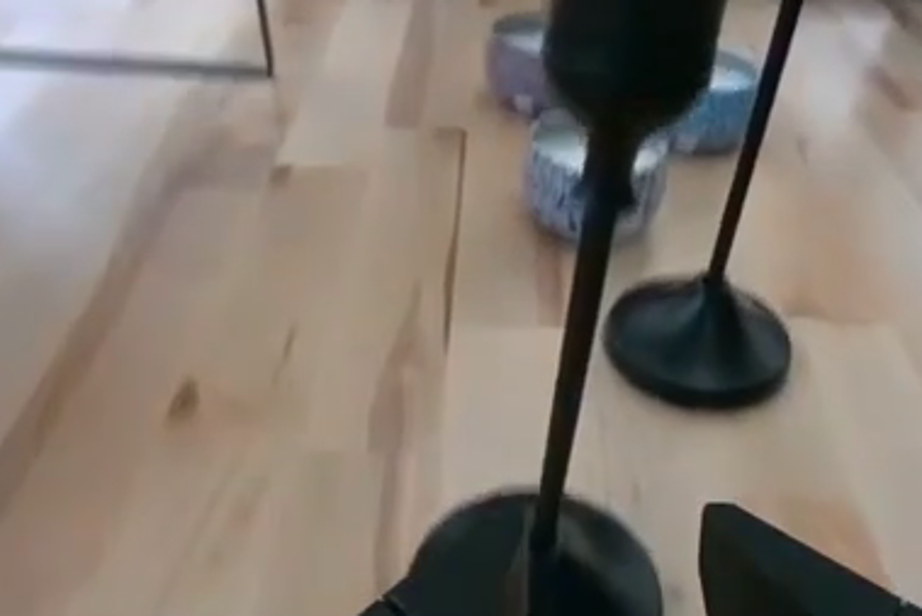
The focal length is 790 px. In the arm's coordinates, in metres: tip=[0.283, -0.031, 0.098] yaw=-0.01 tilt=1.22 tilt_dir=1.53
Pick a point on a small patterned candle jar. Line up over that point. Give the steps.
Small patterned candle jar: pixel (516, 69)
Where the gripper would land: below the image
Gap right in the image ≈ -0.022 m
Gap up in the image ≈ 0.346 m
Image right, in the arm's axes = (cos(yaw), sin(yaw)) = (cos(-0.01), sin(-0.01)) = (1.000, -0.010)
Image up, in the arm's axes = (-sin(yaw), cos(yaw)) = (0.010, 1.000)
Move = gap right * image right + gap up * image up = -0.022 * (1.000, -0.010) + 0.346 * (0.010, 1.000) = (-0.019, 0.346) m
Target = tip + move = (0.283, -0.031) + (-0.019, 0.346) = (0.264, 0.315) m
Distance to move = sqrt((-0.019)^2 + 0.346^2) = 0.347 m
Lined up already (within 0.02 m)? 0.347 >= 0.02, so no
